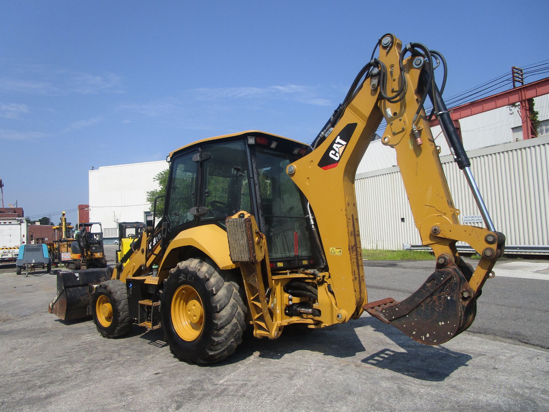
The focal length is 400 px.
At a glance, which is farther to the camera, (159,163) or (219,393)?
(159,163)

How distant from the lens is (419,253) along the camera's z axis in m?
17.4

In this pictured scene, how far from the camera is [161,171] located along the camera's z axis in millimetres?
47562

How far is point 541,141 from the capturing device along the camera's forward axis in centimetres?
1430

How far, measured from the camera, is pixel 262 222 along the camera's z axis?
4.51m

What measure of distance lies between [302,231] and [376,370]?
181 cm

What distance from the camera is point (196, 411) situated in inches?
130

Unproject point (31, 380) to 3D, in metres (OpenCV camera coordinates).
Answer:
(-2.60, 1.86, 4.29)

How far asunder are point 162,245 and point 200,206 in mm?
1041

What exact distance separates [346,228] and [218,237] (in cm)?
145

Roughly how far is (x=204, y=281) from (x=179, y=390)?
109 centimetres

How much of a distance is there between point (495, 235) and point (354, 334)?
9.36 feet

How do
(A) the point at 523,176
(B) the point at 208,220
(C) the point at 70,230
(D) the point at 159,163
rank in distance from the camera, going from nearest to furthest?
(B) the point at 208,220
(A) the point at 523,176
(C) the point at 70,230
(D) the point at 159,163

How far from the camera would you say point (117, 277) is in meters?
6.95

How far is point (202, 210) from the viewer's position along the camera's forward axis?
500 centimetres

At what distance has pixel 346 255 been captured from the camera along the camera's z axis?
4.21m

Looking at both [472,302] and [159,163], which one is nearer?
[472,302]

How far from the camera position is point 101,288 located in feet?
20.4

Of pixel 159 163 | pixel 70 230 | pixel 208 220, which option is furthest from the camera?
pixel 159 163

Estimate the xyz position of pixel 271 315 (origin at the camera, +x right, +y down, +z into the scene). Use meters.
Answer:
(-0.03, 1.18, 4.34)

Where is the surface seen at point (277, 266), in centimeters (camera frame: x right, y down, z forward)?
(4, 68, 453)

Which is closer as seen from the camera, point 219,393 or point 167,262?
point 219,393

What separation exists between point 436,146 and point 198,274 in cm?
279
